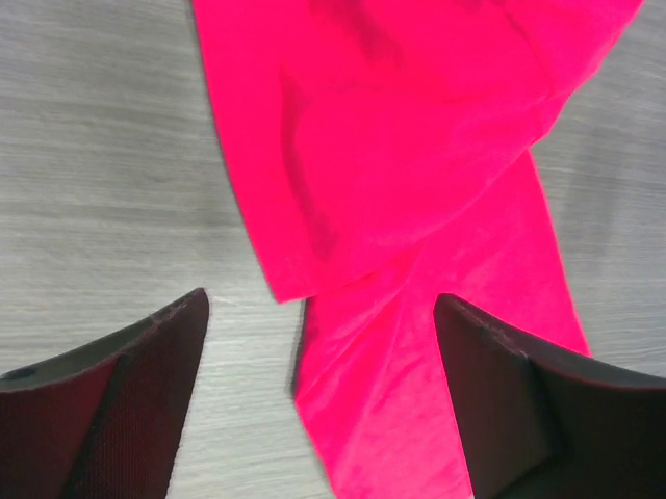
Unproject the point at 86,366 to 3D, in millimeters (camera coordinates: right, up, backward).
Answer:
(-49, -23, -80)

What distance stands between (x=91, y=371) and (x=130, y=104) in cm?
15.1

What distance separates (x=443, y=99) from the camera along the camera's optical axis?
0.666 feet

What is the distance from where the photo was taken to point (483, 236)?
27.3cm

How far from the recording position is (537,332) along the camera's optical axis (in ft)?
1.037

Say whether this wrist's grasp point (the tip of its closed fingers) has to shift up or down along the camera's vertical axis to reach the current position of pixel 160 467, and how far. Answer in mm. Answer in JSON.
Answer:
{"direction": "down", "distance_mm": 38}

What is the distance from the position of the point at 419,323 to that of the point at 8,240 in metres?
0.229

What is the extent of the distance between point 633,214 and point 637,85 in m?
0.099

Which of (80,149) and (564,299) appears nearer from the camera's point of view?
(80,149)

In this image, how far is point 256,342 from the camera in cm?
23.8

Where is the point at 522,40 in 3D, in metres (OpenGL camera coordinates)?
(0.087, 0.098, -0.187)

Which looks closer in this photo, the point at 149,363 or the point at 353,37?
the point at 149,363

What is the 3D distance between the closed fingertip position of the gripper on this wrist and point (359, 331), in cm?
10.1

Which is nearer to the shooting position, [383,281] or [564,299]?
[383,281]

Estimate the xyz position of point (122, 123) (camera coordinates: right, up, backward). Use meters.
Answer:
(-0.098, 0.060, -0.188)

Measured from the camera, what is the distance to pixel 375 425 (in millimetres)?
280

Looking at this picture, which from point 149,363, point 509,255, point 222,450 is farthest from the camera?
point 509,255

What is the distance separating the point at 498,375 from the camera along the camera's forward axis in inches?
3.78

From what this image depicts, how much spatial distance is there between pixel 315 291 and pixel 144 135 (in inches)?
4.67

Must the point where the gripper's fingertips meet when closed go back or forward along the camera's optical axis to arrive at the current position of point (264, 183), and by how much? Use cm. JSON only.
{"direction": "forward", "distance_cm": 6.5}

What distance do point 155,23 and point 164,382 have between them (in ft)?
0.530

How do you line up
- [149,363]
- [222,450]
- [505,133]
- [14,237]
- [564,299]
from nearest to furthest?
[149,363] < [14,237] < [505,133] < [222,450] < [564,299]

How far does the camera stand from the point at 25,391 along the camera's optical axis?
0.194 ft

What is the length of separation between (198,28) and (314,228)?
0.110 m

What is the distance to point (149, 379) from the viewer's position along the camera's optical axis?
9.8 centimetres

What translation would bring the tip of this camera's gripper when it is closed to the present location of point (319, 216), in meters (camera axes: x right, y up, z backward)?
(-0.004, 0.037, -0.069)

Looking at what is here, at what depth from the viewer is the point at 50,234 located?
18.8cm
